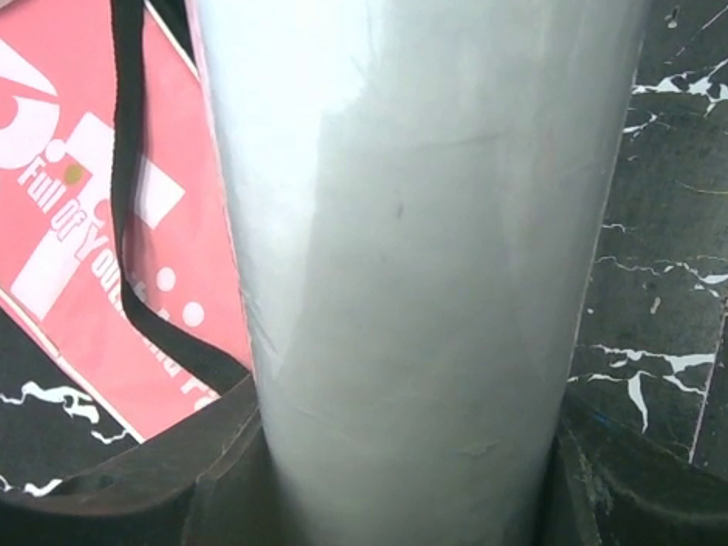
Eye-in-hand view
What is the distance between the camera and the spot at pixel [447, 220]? 67 millimetres or so.
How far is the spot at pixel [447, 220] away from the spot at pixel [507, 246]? approx 8 millimetres
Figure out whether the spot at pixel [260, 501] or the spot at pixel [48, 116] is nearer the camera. It's the spot at pixel [260, 501].
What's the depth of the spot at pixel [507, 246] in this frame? Maybe 69 millimetres.
